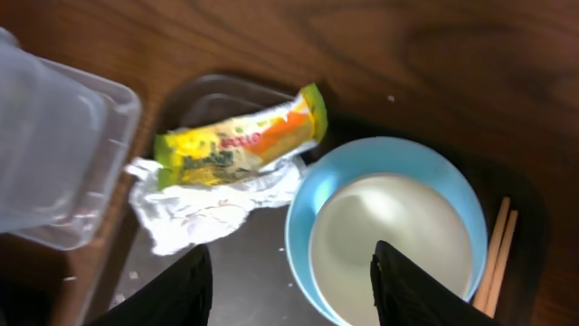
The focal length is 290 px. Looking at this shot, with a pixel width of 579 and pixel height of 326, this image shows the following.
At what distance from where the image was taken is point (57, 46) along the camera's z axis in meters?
0.27

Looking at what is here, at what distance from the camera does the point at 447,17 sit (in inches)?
9.64

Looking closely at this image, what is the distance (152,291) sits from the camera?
0.210 feet

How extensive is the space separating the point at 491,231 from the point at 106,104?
1.065 feet

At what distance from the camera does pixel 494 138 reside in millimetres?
230

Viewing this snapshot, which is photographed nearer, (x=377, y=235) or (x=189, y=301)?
(x=189, y=301)

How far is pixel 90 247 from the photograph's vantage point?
0.24 m

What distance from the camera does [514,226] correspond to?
0.22m

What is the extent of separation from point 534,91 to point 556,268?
13.7cm

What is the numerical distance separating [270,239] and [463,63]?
0.21 meters

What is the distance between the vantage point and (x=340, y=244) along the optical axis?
0.649ft

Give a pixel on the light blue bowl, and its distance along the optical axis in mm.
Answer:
(391, 155), 184 mm

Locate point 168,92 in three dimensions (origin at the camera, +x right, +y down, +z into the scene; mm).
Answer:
(-101, -59, 252)

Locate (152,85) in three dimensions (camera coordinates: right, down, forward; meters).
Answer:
(-0.117, -0.066, 0.254)

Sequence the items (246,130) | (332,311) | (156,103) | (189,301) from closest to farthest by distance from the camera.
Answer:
(189,301)
(332,311)
(246,130)
(156,103)

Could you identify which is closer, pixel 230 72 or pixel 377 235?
pixel 377 235

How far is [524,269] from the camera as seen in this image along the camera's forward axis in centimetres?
21.4

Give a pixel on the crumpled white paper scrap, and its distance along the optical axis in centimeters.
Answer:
(204, 214), 21.2 centimeters

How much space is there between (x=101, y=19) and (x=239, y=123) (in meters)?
0.17

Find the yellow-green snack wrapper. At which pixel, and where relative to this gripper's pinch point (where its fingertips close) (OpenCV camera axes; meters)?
[240, 145], offset (-0.035, -0.047, 0.129)
